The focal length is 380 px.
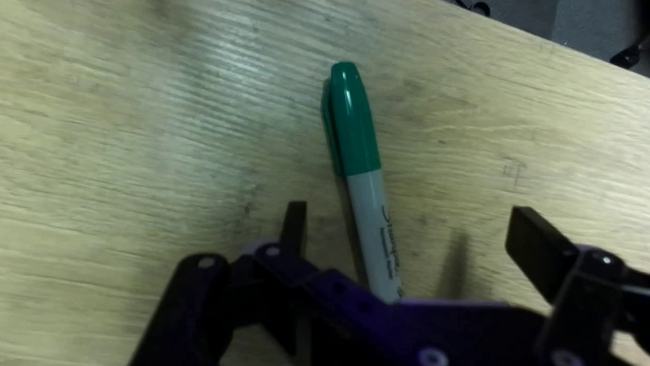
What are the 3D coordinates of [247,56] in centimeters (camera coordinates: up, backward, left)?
(6.1, -18.2, 3.7)

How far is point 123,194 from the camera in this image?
172mm

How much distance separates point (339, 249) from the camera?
18.9 cm

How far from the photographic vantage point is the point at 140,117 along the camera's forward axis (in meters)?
0.174

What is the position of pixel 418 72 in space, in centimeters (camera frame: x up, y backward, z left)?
(5.7, -19.6, -4.9)

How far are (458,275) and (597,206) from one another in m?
0.093

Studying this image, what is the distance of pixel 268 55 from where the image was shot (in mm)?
183

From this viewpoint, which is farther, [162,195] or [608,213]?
[608,213]

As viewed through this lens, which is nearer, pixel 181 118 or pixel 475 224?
pixel 181 118

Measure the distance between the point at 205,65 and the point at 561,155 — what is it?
19.6 centimetres

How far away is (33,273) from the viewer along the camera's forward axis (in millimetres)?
166

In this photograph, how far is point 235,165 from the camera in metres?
0.181

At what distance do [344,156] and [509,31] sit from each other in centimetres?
11.9

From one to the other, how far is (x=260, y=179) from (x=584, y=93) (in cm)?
18.7

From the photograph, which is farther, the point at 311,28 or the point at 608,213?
the point at 608,213

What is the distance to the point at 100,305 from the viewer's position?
170 mm

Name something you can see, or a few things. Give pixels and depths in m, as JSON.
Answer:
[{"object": "marker", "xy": [365, 178], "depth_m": 0.173}]

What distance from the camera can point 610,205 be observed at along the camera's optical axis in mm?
215
